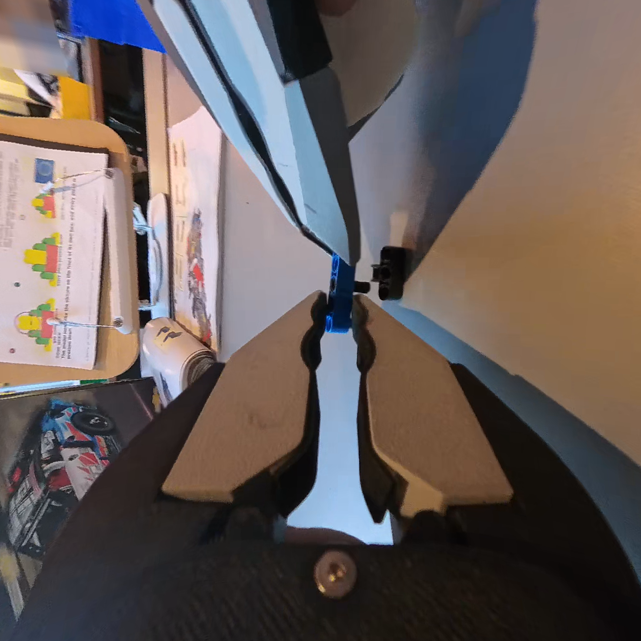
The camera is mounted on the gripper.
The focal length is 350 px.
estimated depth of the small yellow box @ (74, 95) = 158 centimeters
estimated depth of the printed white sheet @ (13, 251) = 48 centimeters
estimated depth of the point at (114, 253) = 47 centimeters
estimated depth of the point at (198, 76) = 12 centimeters
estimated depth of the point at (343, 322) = 14 centimeters
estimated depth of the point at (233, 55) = 10 centimeters
